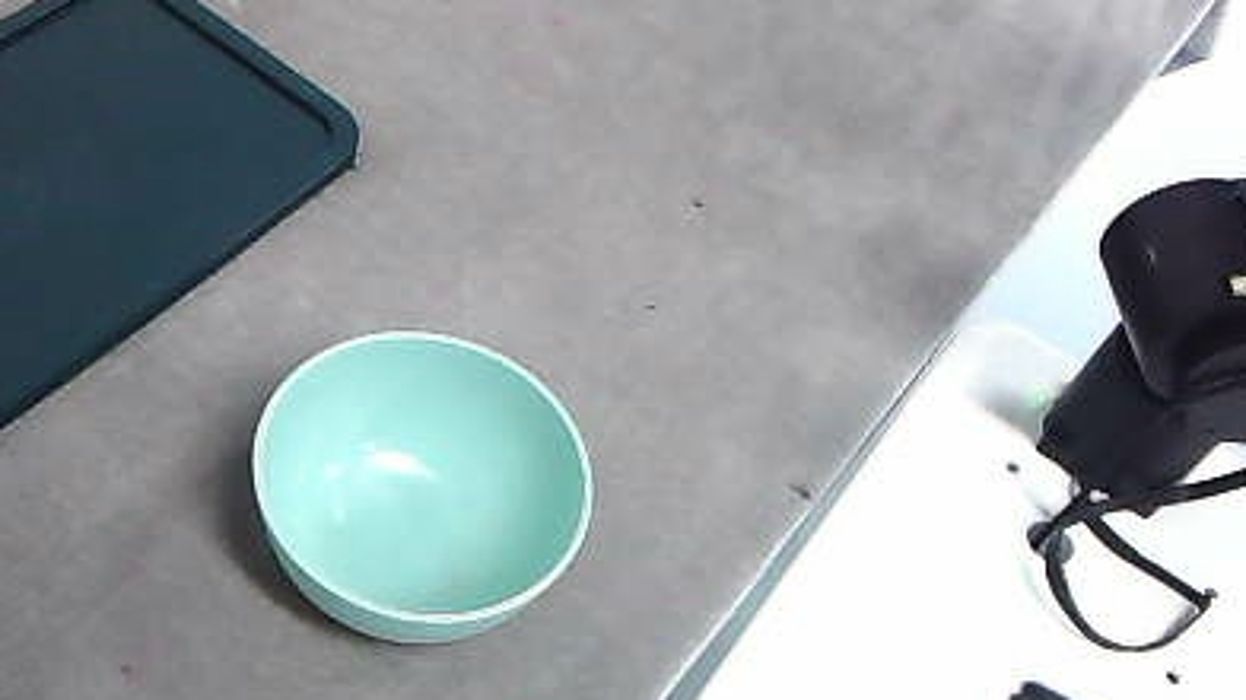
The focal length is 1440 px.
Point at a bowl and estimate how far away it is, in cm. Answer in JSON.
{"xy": [421, 469], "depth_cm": 56.1}
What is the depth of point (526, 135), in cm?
69.5
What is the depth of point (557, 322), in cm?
63.0
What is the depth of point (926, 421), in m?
0.632
